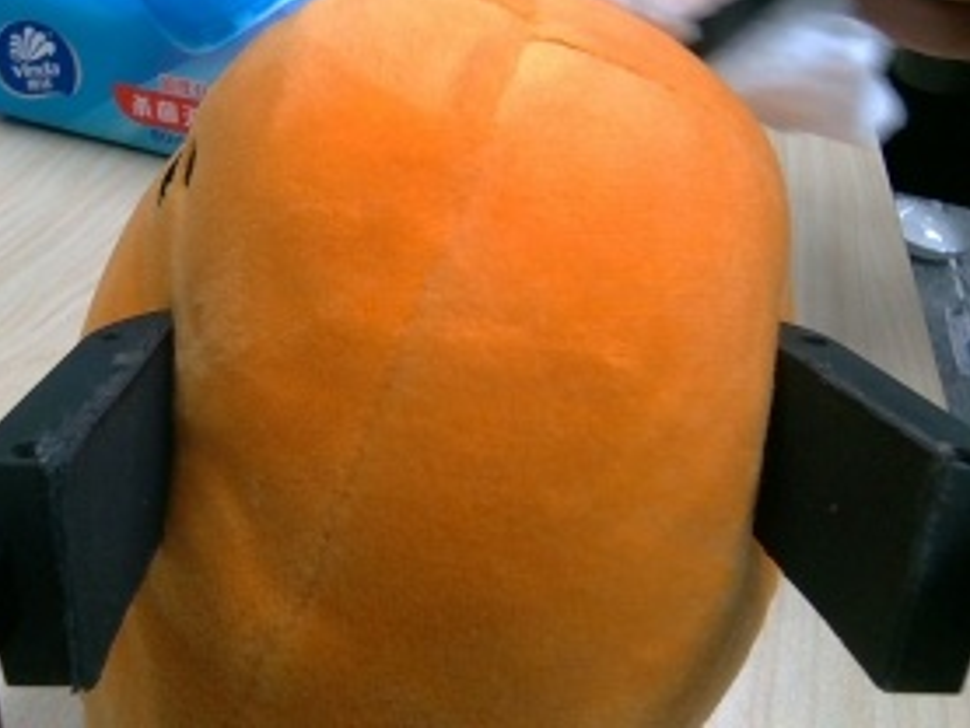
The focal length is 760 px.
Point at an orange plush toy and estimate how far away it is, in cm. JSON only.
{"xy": [456, 243], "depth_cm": 6.8}
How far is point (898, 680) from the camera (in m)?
0.065
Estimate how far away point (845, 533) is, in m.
0.070
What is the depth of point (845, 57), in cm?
11.3
